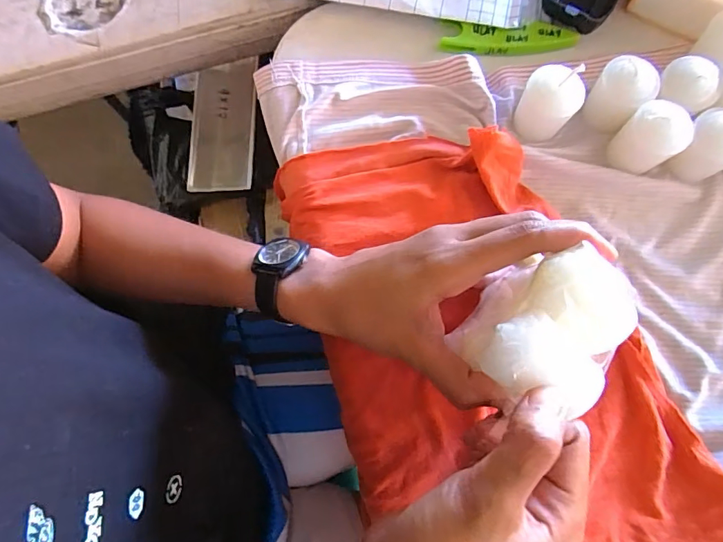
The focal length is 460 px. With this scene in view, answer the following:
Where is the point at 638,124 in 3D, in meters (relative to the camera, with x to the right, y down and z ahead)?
(0.183, -0.097, 0.301)

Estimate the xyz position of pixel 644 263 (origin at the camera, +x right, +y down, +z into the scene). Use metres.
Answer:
(0.194, -0.005, 0.312)

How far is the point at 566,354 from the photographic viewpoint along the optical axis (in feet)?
0.65

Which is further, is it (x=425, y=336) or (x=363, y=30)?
(x=363, y=30)

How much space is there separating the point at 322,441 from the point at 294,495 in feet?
0.22

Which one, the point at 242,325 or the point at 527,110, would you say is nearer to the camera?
the point at 527,110

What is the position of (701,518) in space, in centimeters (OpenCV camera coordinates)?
(19.5, 14.2, 26.0)

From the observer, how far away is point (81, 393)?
21.5cm

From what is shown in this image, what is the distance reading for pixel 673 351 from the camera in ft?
0.98

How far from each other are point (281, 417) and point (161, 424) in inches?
6.51

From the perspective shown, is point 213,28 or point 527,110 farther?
point 213,28

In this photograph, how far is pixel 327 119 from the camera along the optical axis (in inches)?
13.59

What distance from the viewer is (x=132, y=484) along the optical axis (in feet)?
0.82

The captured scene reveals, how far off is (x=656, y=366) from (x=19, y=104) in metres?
0.53

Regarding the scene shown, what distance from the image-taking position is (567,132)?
34.3 cm

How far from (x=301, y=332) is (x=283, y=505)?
0.524ft

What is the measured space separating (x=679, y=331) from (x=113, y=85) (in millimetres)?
478

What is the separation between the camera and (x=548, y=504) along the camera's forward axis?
0.20 m

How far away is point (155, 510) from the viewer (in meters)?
0.27

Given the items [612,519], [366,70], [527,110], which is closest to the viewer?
[612,519]

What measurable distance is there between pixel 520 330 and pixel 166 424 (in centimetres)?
22.3

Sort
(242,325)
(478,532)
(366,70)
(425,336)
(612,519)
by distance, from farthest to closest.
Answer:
(242,325)
(366,70)
(612,519)
(425,336)
(478,532)

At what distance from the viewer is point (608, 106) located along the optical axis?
0.32 m
